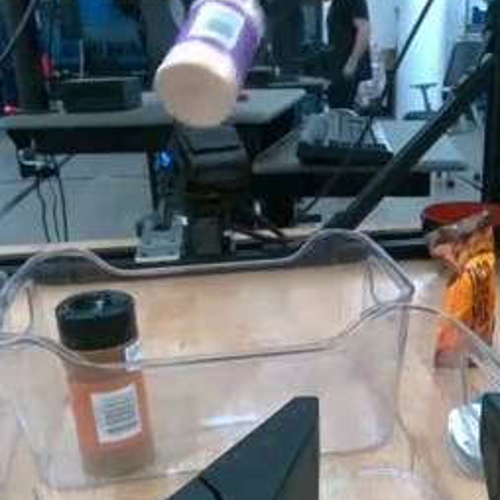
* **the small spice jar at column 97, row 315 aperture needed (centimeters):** 4
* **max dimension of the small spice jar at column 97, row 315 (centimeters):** 11
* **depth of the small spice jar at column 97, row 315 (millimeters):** 362
